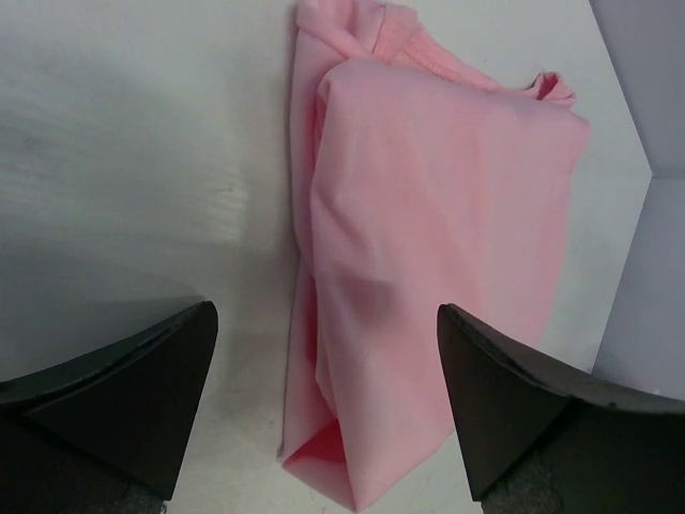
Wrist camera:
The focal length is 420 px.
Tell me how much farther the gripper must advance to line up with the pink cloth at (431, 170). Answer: 6.9 cm
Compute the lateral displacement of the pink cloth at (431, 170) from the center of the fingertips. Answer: right: 4.5 cm
